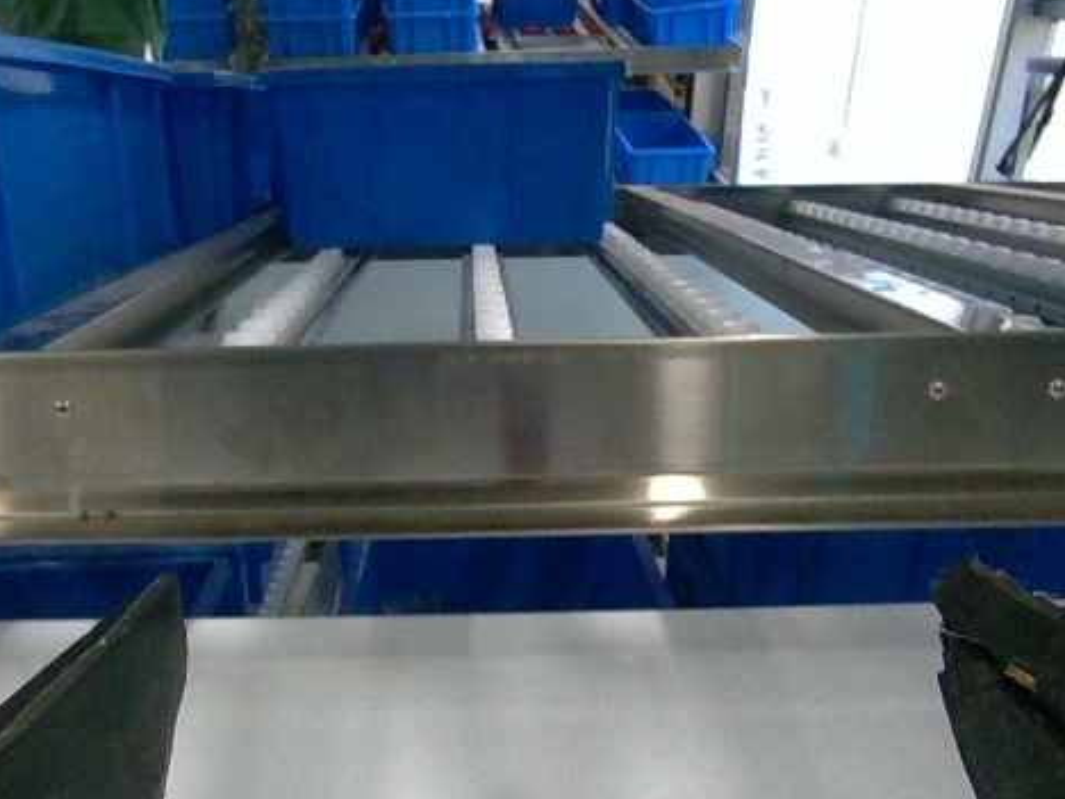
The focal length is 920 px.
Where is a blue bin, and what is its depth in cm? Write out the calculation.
Pixel: (492, 151)
Endpoints: (283, 158), (608, 151)
Size in pixels = sqrt((608 - 283)^2 + (158 - 151)^2) = 325 px
Actual size: about 31.7 cm
Distance = focal length * actual size / size in pixels = 920 * 31.7 / 325 = 89.7 cm
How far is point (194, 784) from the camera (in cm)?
42.3
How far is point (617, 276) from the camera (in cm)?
91.0
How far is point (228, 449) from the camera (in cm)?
43.2
